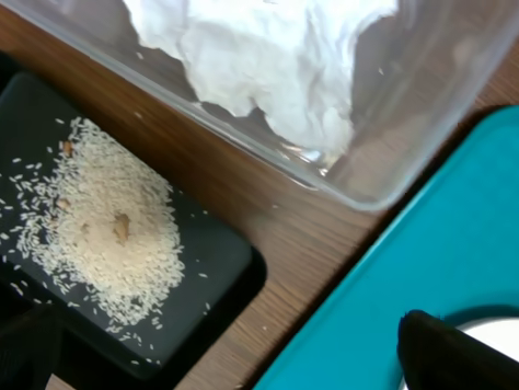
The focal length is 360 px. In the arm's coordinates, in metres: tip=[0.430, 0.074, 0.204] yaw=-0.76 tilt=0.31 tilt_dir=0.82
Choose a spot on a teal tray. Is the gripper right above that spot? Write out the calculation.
Teal tray: pixel (472, 259)
Where the gripper would land: (231, 204)
Offset right in the picture ≈ 0.208 m
Offset up in the picture ≈ -0.044 m
Picture right, in the arm's axes = (cos(yaw), sin(yaw)) = (cos(-0.76), sin(-0.76)) = (0.725, -0.689)
Picture up, in the arm's axes = (-sin(yaw), cos(yaw)) = (0.689, 0.725)
Move = offset right × picture right + offset up × picture up = 0.208 × (0.725, -0.689) + (-0.044) × (0.689, 0.725) = (0.120, -0.175) m
Target = tip + move = (0.430, 0.074) + (0.120, -0.175) = (0.550, -0.101) m
Distance to move = √(0.120² + (-0.175)²) = 0.212 m
Lined up (within 0.02 m)? 0.212 ≥ 0.02, so no
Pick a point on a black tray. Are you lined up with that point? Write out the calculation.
Black tray: pixel (0, 102)
Where the gripper would land: (231, 204)
Offset right in the picture ≈ -0.191 m
Offset up in the picture ≈ 0.082 m
Picture right, in the arm's axes = (cos(yaw), sin(yaw)) = (cos(-0.76), sin(-0.76)) = (0.725, -0.689)
Picture up, in the arm's axes = (-sin(yaw), cos(yaw)) = (0.689, 0.725)
Move = offset right × picture right + offset up × picture up = -0.191 × (0.725, -0.689) + 0.082 × (0.689, 0.725) = (-0.082, 0.191) m
Target = tip + move = (0.430, 0.074) + (-0.082, 0.191) = (0.348, 0.265) m
Distance to move = √((-0.082)² + 0.191²) = 0.208 m
Lined up (within 0.02 m)? 0.208 ≥ 0.02, so no
